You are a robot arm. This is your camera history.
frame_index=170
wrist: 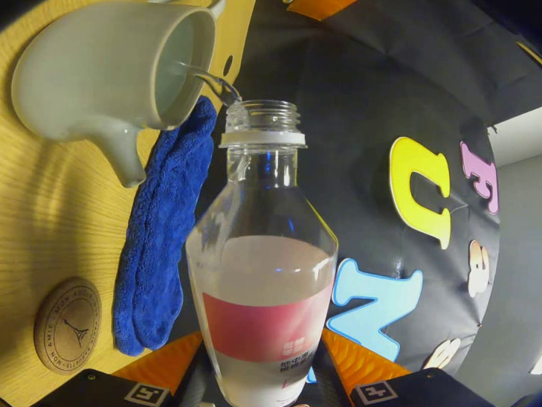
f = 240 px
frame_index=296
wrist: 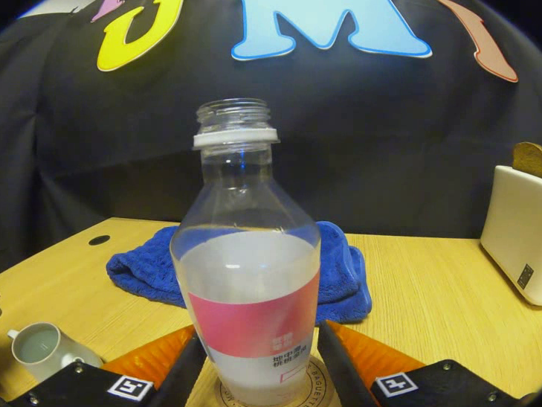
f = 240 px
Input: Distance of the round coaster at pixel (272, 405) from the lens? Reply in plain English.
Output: It's roughly 94 mm from the lens.
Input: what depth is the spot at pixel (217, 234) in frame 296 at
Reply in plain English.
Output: The depth is 74 mm.
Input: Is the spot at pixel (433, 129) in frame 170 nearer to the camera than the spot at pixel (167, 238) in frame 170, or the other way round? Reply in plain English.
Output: Going with the spot at pixel (167, 238) in frame 170.
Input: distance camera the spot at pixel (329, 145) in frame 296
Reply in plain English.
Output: About 364 mm from the camera.
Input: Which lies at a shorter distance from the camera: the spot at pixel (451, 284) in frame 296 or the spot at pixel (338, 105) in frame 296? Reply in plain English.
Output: Should be the spot at pixel (451, 284) in frame 296.
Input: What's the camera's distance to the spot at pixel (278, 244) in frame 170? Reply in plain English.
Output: Close to 71 mm.
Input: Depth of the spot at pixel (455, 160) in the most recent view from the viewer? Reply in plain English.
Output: 301 mm or so.
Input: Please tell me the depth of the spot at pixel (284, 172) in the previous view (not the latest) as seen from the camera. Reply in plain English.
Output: Its depth is about 81 mm.
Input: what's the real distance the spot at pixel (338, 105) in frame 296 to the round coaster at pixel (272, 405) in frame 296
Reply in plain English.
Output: The distance is about 415 mm.
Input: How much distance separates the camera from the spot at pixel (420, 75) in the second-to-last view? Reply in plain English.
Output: Somewhere near 535 mm.
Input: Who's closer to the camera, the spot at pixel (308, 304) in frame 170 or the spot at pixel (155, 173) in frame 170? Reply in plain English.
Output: The nearer one is the spot at pixel (308, 304) in frame 170.
